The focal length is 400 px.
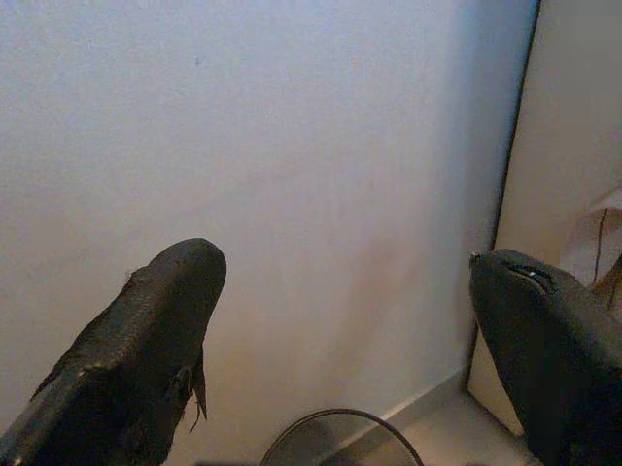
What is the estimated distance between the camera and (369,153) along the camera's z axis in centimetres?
45.7

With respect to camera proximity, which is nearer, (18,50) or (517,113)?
(18,50)

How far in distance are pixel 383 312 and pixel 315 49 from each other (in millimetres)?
406

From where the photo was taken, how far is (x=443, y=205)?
1.848ft

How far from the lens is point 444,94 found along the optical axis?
0.467m

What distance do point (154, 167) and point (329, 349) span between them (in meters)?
0.386

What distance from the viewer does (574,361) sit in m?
0.064

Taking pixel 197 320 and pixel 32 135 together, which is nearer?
pixel 197 320

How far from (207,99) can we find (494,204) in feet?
1.565

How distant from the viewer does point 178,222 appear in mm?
381

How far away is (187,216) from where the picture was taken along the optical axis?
15.08 inches

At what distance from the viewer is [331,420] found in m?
0.693

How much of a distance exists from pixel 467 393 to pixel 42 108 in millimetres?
939

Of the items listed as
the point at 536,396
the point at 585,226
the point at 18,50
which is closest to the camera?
the point at 536,396

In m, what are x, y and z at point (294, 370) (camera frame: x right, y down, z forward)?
(-0.029, 0.201, 0.585)

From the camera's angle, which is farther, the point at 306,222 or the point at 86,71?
the point at 306,222

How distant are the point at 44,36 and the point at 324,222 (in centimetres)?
31.0

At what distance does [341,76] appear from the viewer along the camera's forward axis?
15.40 inches

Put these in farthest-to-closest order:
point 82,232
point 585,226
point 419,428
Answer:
point 419,428
point 585,226
point 82,232

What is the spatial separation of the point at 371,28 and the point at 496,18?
0.573 ft

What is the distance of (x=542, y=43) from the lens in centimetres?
46.6

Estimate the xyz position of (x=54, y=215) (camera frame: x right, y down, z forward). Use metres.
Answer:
(-0.215, -0.016, 0.325)

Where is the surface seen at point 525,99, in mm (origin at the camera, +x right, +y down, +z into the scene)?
(275, -177, 512)
